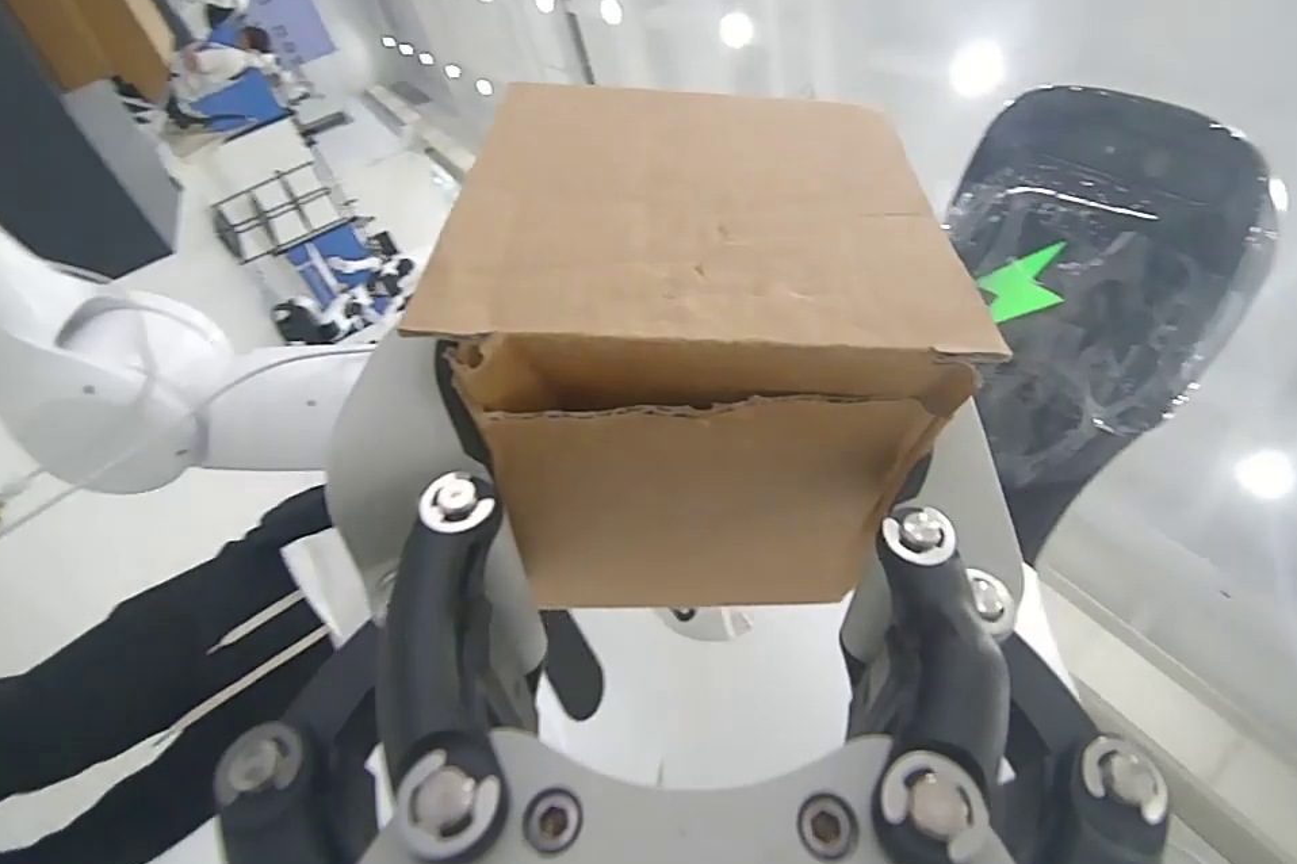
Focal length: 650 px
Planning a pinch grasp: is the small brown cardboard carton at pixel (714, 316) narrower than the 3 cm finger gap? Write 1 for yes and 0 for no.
0

